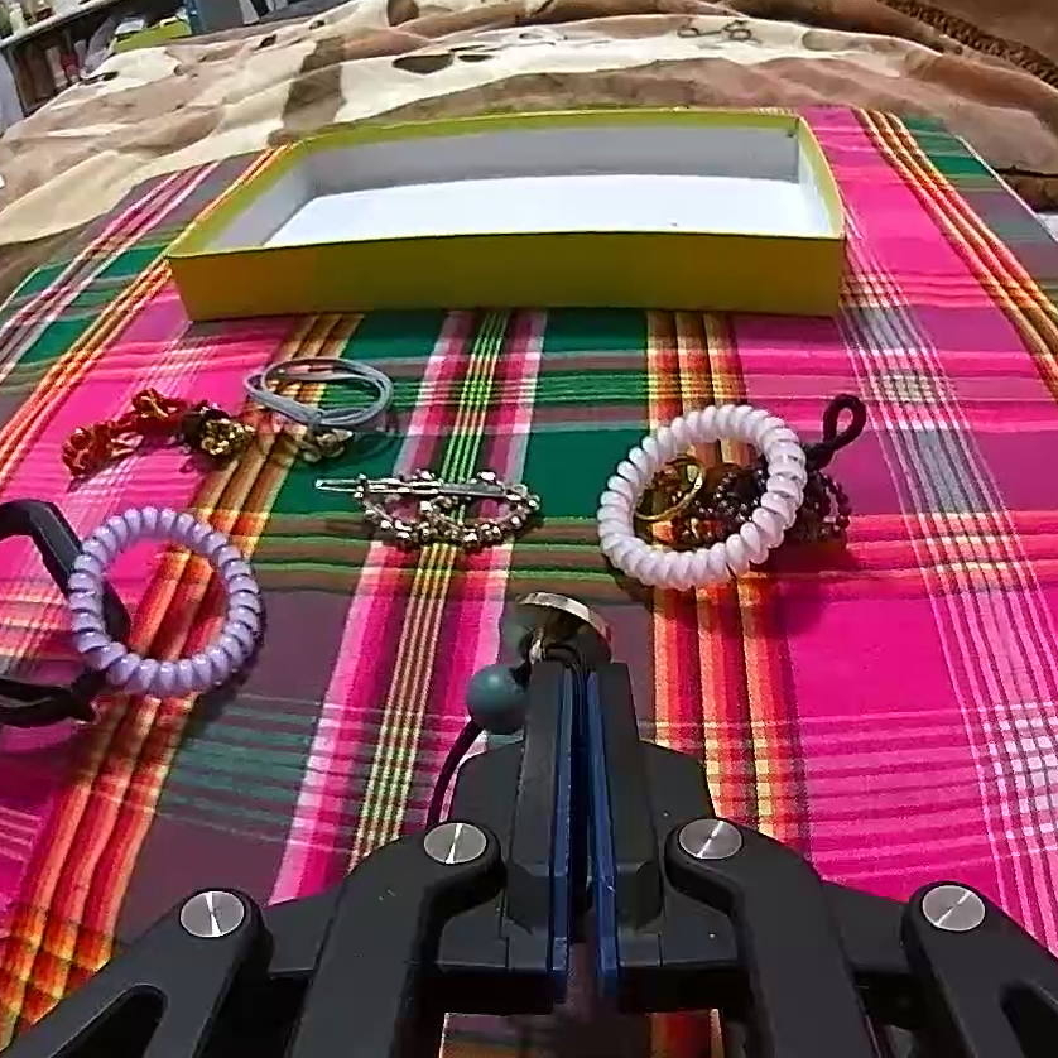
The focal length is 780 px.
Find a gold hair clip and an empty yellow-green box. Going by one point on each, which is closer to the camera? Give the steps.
Gold hair clip: at (437, 509), depth: about 21.6 cm
Empty yellow-green box: at (506, 275), depth: about 28.3 cm
Comparison: 21.6 < 28.3
Closer: gold hair clip
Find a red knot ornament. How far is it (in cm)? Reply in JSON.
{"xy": [121, 433], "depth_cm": 25.2}
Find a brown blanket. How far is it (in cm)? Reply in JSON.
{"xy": [576, 23], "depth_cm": 99.3}
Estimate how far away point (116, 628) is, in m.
0.180
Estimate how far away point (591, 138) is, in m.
0.381
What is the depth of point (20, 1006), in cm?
11.1
